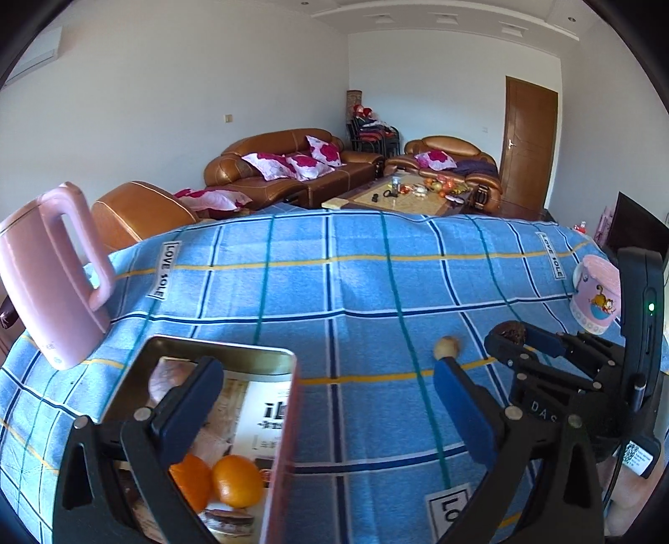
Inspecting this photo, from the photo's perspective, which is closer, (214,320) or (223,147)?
(214,320)

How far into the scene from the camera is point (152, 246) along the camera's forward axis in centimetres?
33.3

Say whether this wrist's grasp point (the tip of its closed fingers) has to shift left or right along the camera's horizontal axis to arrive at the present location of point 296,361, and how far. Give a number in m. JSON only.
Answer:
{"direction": "left", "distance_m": 0.022}

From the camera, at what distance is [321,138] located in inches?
114.93

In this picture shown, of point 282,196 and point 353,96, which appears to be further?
point 353,96

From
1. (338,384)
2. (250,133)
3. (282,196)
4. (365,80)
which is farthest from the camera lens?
(365,80)

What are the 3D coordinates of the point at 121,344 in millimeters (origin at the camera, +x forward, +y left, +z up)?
(236, 255, -72)

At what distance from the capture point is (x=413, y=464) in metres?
0.147

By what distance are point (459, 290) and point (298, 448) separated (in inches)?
10.31

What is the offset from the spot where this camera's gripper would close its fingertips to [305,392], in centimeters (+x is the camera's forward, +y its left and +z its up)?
(7.6, 1.9, -5.6)

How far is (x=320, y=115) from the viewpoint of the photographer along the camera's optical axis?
3132 millimetres

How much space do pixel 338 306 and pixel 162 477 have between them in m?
0.247

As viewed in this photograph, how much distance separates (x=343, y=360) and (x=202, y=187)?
8.236 ft

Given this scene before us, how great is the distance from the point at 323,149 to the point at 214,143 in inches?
49.10

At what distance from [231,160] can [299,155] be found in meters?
0.730

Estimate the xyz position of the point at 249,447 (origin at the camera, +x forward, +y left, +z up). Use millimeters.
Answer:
(162, 60, -124)

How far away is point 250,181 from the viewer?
196.7cm

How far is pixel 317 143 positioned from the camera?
2.712 m

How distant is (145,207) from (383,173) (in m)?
3.020

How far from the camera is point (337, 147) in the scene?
3.052m

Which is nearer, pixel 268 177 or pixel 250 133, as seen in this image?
pixel 268 177

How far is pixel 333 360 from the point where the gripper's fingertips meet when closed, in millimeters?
106

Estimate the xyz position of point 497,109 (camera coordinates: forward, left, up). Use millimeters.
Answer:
(2473, -2541, 2628)

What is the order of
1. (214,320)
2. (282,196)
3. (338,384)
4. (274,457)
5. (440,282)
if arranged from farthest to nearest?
(282,196) > (440,282) > (214,320) > (338,384) > (274,457)

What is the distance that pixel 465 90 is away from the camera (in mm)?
2561

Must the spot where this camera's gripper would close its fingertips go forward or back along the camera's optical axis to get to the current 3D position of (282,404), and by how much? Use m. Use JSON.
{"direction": "forward", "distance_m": 0.060}

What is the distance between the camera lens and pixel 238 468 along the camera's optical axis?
4.94 inches
